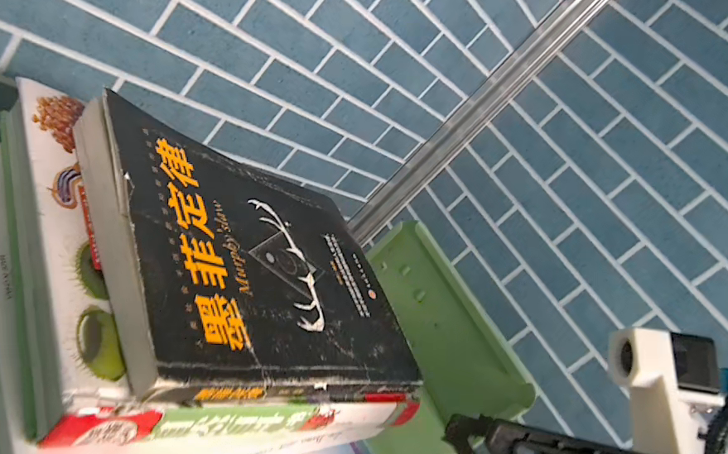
Identify whichever of the spot at column 291, row 306 and the spot at column 508, row 279 lies farther from the camera. -> spot at column 508, row 279
Identify whichever of the spot at column 371, row 437 and the spot at column 317, row 160 lies farther from the camera. -> spot at column 317, row 160
Identify whichever of the spot at column 113, row 344 and the spot at column 354, row 286 lies farther from the camera. -> spot at column 354, row 286
Estimate the camera's range to the spot at column 37, row 72. Report lengths in inches. Number only. -> 16.0
Estimate the real-world distance between the spot at column 291, row 306 and the spot at column 317, row 160. Report lengths in inches. Number only. -> 17.3
The spot at column 113, row 344 to the spot at column 508, row 279, how far, in inches? Number only. -> 25.5
